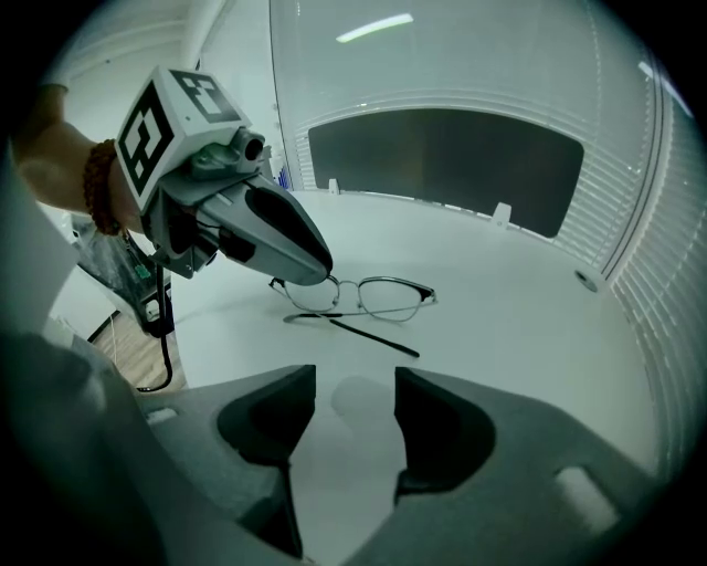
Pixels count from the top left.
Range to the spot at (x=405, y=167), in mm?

approximately 387 mm

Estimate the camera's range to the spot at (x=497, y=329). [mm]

approximately 142 mm

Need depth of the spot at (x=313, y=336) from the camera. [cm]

approximately 16.5 cm

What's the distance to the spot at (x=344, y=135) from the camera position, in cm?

approximately 42.1 cm

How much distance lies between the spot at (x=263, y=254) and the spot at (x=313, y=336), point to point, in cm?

approximately 9.8 cm

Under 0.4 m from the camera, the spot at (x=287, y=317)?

yes

